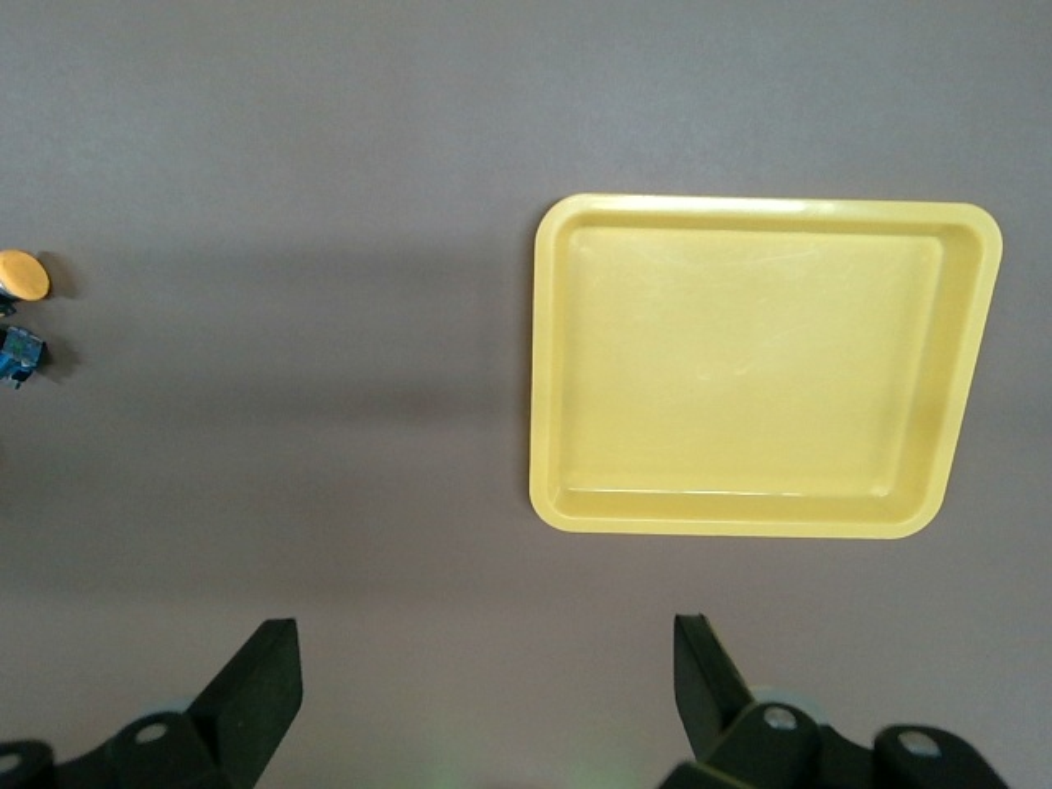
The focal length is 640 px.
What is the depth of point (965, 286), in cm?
46.2
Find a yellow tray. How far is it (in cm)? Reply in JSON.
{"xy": [561, 362], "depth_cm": 49.7}
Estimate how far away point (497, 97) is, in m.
0.446
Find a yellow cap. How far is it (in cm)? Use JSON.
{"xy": [18, 272], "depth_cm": 46.2}
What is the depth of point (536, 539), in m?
0.551
